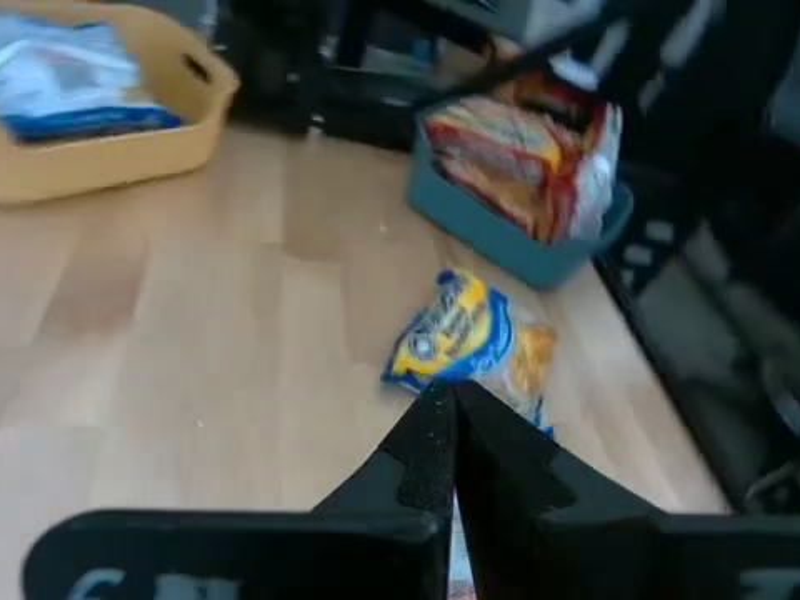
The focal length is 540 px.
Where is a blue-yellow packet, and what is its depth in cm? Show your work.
Location: (477, 340)
Opposite edges: (410, 324), (550, 358)
Span in the image = sqrt((550 - 410)^2 + (358 - 324)^2) = 144 px
Real span: about 10.7 cm
Depth = focal length * real span / span in the image = 540 * 10.7 / 144 = 40.1 cm
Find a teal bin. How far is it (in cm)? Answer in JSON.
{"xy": [539, 264], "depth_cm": 48.8}
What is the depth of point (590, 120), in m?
0.603
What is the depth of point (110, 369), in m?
0.316
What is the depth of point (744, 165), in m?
0.698
